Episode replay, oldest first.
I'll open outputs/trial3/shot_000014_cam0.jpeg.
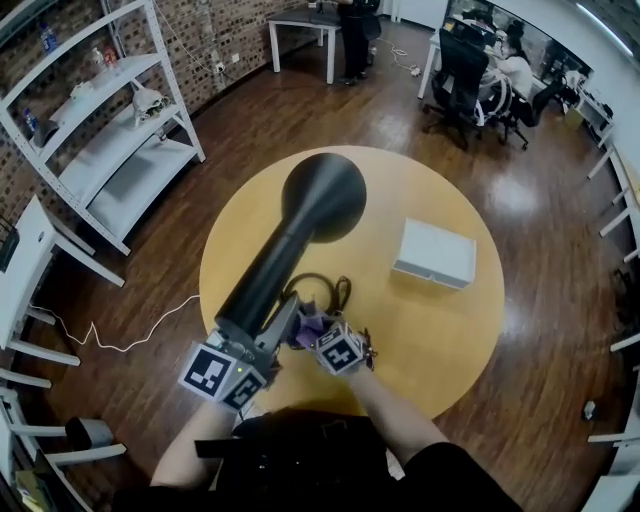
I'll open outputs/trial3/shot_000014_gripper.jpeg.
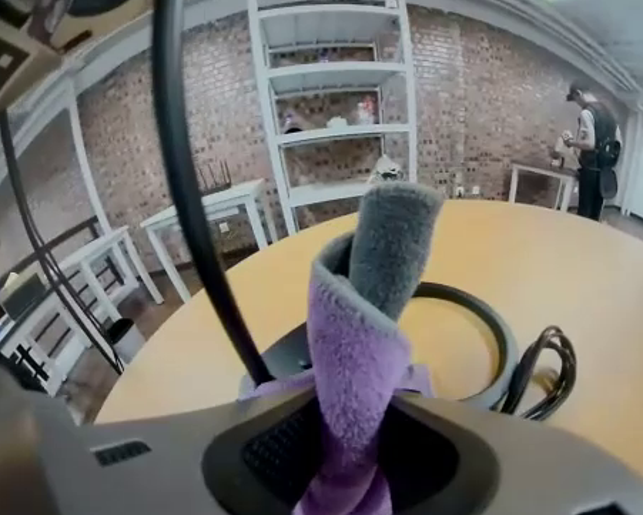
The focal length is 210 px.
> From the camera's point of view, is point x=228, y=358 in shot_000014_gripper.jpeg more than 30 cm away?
Nope.
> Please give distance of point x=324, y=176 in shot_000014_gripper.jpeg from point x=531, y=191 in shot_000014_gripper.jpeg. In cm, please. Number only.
277
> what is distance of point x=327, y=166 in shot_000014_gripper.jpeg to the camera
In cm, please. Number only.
199
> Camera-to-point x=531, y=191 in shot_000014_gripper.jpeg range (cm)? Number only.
204
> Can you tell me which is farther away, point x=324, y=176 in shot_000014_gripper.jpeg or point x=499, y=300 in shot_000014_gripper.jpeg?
point x=324, y=176 in shot_000014_gripper.jpeg
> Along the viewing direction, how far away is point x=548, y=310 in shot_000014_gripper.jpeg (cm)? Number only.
14
